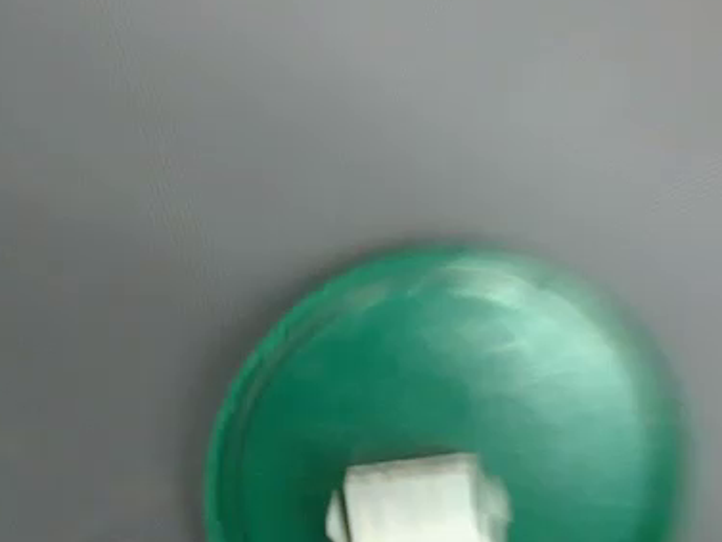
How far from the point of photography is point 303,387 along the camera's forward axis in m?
0.229

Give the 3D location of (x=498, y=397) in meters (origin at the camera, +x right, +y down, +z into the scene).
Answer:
(0.027, 0.025, 0.230)

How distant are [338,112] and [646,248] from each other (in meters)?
0.066

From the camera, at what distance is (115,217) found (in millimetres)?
225

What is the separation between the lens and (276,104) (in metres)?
0.221

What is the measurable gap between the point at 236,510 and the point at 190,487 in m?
0.011

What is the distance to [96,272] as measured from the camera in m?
0.227

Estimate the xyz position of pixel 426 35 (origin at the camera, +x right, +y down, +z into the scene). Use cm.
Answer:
(1.2, -4.4, 21.8)

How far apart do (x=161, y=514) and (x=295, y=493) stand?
0.027m

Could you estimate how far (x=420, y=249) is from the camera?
22.6 centimetres

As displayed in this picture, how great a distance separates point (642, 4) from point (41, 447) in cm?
14.4

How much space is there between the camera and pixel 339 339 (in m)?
0.228

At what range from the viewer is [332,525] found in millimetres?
228

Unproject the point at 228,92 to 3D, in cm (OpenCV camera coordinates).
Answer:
(-2.5, -3.3, 22.0)

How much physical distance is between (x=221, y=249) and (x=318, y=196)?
0.021 meters

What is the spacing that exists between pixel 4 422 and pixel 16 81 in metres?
0.066

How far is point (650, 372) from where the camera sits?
23.0 cm

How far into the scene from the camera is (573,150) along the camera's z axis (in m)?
0.223
